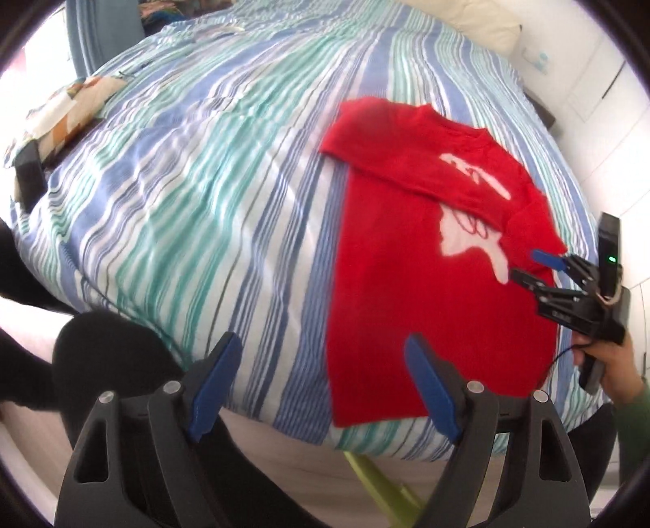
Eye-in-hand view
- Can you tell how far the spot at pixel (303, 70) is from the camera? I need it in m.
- The spot at pixel (303, 70) sits about 0.379 metres away.
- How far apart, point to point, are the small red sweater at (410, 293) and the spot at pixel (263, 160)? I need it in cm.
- approx 21.6 centimetres
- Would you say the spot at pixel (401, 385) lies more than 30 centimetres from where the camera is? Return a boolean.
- false
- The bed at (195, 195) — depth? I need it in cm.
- Roughly 23.7 centimetres from the viewpoint.
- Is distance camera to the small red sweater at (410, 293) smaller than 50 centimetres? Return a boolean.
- true
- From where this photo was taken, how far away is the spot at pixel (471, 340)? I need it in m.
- Depth: 0.212 metres.
